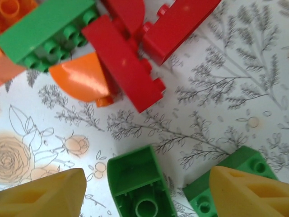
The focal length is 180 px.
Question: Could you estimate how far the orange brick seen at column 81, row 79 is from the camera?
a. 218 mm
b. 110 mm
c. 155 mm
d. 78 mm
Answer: b

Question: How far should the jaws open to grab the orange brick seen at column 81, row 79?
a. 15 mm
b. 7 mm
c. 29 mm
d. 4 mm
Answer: c

